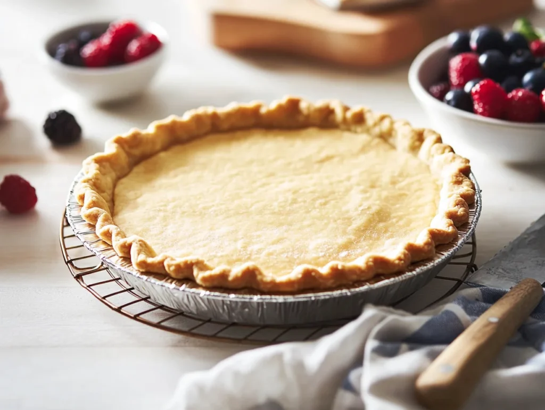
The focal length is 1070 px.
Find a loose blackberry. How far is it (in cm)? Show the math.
Location: (62, 128)
Opposite edges: (47, 117), (78, 139)
Size in pixels = sqrt((78 - 47)^2 + (139 - 117)^2) = 38 px
Real size: about 2.7 cm
Depth = focal length * real size / size in pixels = 1070 * 2.7 / 38 = 76.0 cm
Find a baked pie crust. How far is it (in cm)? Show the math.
Location: (277, 195)
Opposite edges: (78, 198), (473, 192)
Size in pixels = sqrt((473 - 78)^2 + (198 - 192)^2) = 395 px
Real size: about 23.3 cm
Depth = focal length * real size / size in pixels = 1070 * 23.3 / 395 = 63.1 cm
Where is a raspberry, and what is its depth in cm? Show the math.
Location: (119, 39)
Opposite edges: (109, 62), (130, 21)
Size in pixels = sqrt((130 - 109)^2 + (62 - 21)^2) = 46 px
Real size: about 3.5 cm
Depth = focal length * real size / size in pixels = 1070 * 3.5 / 46 = 81.4 cm
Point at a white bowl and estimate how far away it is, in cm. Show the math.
Location: (105, 75)
Opposite edges: (45, 64), (158, 68)
Size in pixels = sqrt((158 - 45)^2 + (68 - 64)^2) = 113 px
Real size: about 8.4 cm
Depth = focal length * real size / size in pixels = 1070 * 8.4 / 113 = 79.5 cm
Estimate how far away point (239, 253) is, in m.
0.587
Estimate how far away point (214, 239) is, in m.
0.598
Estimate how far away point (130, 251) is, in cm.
57.6
